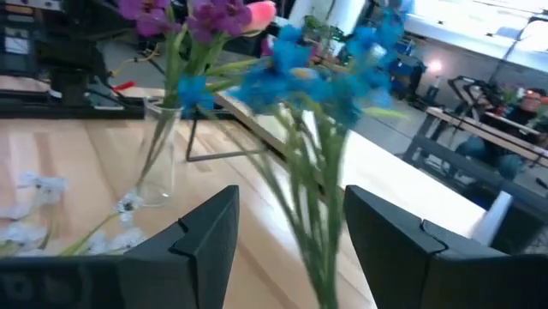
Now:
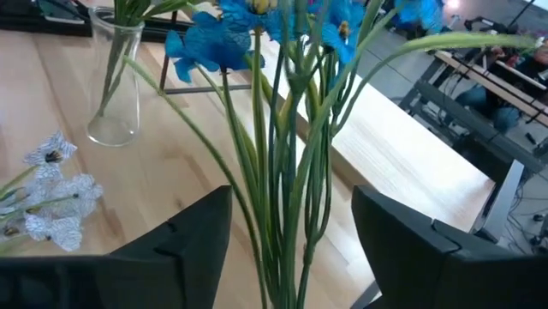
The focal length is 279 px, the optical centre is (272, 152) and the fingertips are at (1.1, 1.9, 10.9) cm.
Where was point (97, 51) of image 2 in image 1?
[146, 128]
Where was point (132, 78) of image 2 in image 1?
[169, 148]
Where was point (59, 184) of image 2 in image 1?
[116, 237]
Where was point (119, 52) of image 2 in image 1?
[162, 128]
